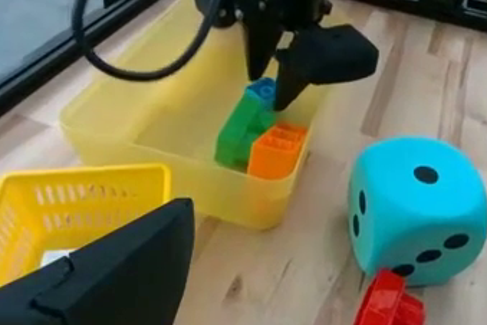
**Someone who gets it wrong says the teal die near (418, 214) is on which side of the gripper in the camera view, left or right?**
left

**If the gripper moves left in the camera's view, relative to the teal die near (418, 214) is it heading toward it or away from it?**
away from it

